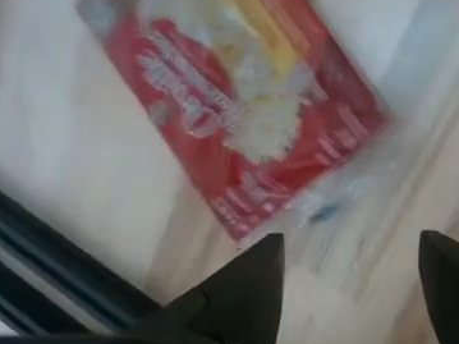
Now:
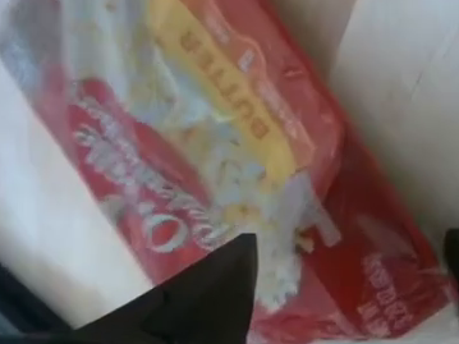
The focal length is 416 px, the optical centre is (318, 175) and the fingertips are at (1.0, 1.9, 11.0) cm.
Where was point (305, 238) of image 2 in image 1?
[305, 97]
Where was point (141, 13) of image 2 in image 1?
out of view
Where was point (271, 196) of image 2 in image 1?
[280, 82]
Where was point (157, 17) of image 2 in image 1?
out of view
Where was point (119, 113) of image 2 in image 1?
[179, 39]
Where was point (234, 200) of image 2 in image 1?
[254, 92]
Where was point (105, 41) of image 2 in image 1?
out of view
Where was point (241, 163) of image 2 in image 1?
[260, 67]
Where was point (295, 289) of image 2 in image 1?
[296, 137]
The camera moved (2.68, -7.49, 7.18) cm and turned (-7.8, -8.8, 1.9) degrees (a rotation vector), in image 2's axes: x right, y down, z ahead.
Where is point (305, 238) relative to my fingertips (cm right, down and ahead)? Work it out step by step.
Match in image 1: (305, 97)
Lens distortion: small
Corrected for the turn = (305, 97) rotated by (7.8, 8.8, -1.9) degrees = (366, 35)
Shift in y = 35 - 238 = -203 px
Pixels from centre = 35 - 175 = -140 px
Depth = (focal length · move down - pixels from centre · move ahead) / shift = (416 · (-7.49) - (-140) · 7.18) / (-203) = (-3115.84 - (-1005.2)) / (-203) = -2110.64 / (-203) = 10.4 cm
Right of the camera = (x - centre x) · depth / focal length = (305 - 318) · 10.4 / 416 = -0.3 cm
Down from the camera = (y - centre y) · depth / focal length = (238 - 175) · 10.4 / 416 = 1.6 cm
Offset = (right, down, depth) - fingertips = (-0.3, 1.6, 10.4) - (1.0, 1.9, 11.0) = (-1.3, -0.3, -0.6) cm
Between the fingers? yes
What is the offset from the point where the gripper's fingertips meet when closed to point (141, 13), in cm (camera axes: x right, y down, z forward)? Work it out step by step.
Match in image 1: out of view, so can't triangulate
Depth by eye ≈ 11.4 cm
Right of the camera = (x - centre x) · depth / focal length = (141 - 318) · 11.4 / 416 = -4.9 cm
Down from the camera = (y - centre y) · depth / focal length = (13 - 175) · 11.4 / 416 = -4.4 cm
Offset = (right, down, depth) - fingertips = (-4.9, -4.4, 11.4) - (1.0, 1.9, 11.0) = (-5.9, -6.3, 0.4) cm
Between the fingers? no
